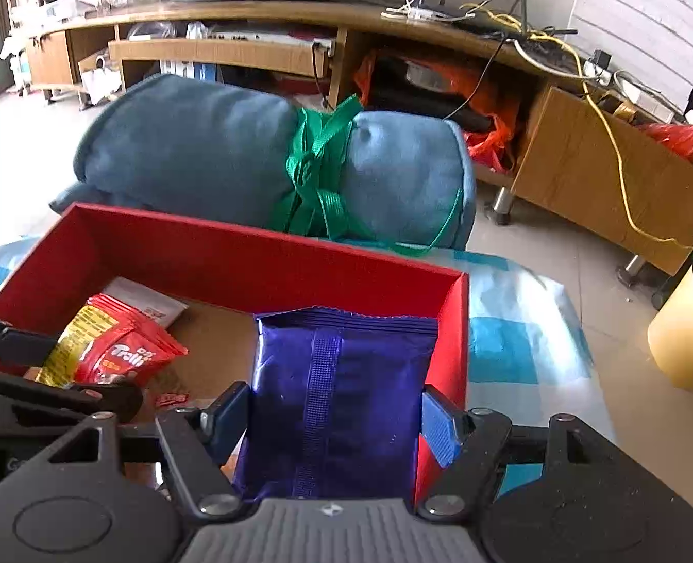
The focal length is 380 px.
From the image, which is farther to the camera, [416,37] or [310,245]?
[416,37]

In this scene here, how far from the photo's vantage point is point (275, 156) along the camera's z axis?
308mm

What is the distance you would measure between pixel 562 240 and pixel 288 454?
921mm

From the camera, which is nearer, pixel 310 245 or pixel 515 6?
pixel 310 245

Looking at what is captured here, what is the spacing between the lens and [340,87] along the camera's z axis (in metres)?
0.720

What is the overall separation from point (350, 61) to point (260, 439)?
758 millimetres

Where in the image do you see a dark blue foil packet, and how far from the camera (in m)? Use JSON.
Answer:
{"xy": [338, 397], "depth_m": 0.127}

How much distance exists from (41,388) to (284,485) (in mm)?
91

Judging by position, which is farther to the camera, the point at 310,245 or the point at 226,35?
the point at 226,35

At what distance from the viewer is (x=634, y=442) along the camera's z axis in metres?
0.515

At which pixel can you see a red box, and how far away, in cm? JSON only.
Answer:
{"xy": [246, 263], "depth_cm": 23.5}

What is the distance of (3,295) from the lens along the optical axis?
176mm

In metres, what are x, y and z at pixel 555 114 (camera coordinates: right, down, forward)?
(0.368, -0.298, 0.558)

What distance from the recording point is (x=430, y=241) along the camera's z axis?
0.996ft

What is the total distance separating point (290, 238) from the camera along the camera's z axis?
0.718ft

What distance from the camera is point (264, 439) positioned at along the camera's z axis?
121 mm

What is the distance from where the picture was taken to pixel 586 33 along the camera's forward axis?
26.02 inches

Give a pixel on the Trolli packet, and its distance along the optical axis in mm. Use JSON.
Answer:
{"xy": [117, 351], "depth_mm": 162}

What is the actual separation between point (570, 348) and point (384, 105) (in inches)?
25.30

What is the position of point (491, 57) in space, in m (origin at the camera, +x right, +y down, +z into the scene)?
(0.267, -0.412, 0.581)
